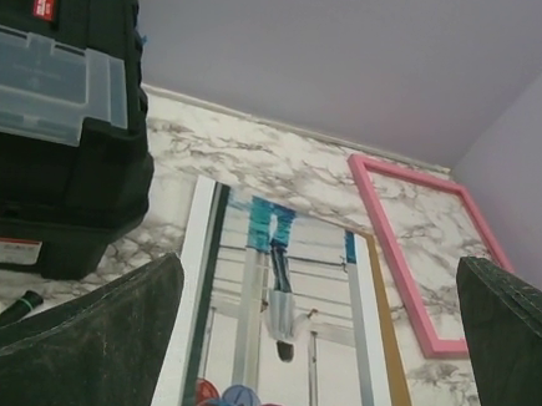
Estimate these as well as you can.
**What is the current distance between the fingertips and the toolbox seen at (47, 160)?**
It's 33.3 cm.

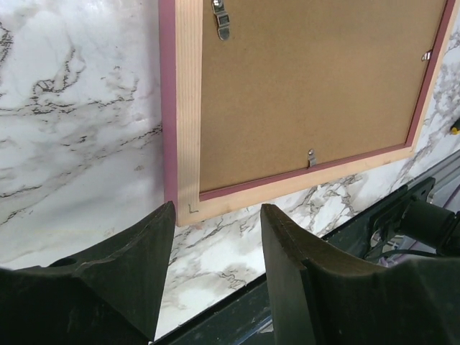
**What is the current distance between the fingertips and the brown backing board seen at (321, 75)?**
It's 14.5 cm.

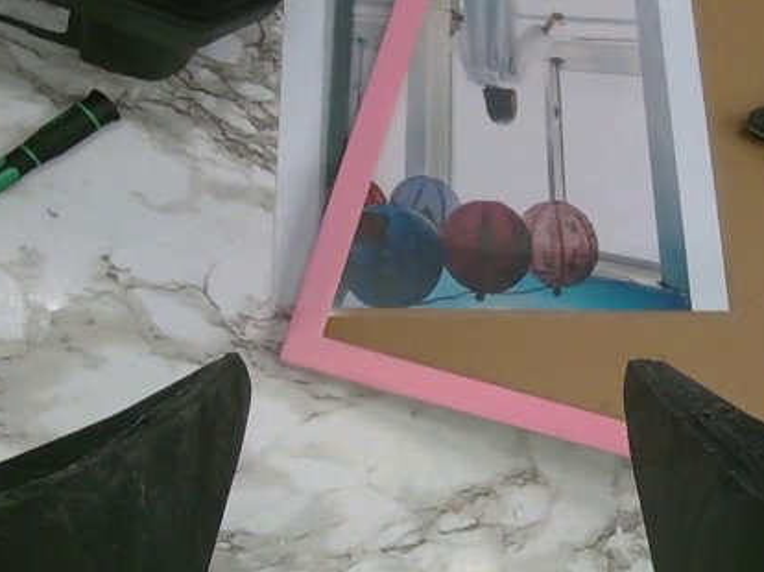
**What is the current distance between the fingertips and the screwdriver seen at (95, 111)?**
It's 31.5 cm.

